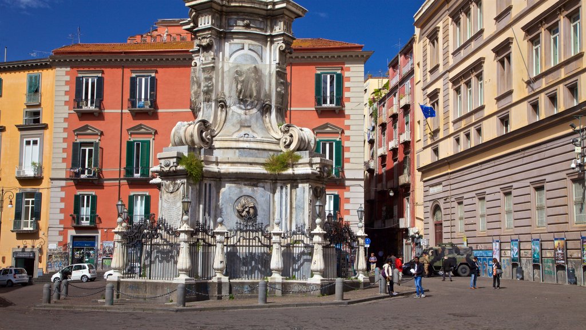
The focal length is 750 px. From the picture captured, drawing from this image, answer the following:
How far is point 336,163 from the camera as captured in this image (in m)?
49.0

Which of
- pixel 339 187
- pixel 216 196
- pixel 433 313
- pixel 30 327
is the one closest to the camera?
pixel 30 327

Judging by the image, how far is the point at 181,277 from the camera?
1953 centimetres

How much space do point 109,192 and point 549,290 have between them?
102 ft

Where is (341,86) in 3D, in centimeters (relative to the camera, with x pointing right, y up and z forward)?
(326, 521, 4984)

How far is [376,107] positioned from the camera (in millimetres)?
72750

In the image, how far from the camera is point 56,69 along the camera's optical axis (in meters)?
51.7

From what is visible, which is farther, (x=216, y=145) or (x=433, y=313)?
(x=216, y=145)

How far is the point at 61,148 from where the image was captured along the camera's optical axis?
51.0 m

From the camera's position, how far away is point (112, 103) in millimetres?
51188

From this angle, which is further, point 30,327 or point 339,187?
point 339,187

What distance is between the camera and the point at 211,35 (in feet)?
74.0

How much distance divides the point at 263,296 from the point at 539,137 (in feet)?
66.3

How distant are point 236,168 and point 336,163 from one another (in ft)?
91.0

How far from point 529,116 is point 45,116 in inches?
1303

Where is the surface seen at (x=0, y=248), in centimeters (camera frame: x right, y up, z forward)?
(-2002, -570, 5112)

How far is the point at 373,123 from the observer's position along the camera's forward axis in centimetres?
7312

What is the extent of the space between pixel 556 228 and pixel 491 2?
13.9m

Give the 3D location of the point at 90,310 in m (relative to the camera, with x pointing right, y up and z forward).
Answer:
(-5.13, -3.68, 18.94)

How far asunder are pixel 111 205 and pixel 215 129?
29.1 metres

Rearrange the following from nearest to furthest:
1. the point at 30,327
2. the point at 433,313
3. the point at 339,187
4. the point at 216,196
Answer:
the point at 30,327 < the point at 433,313 < the point at 216,196 < the point at 339,187

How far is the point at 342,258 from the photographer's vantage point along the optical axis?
910 inches

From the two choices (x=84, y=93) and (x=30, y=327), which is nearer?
(x=30, y=327)
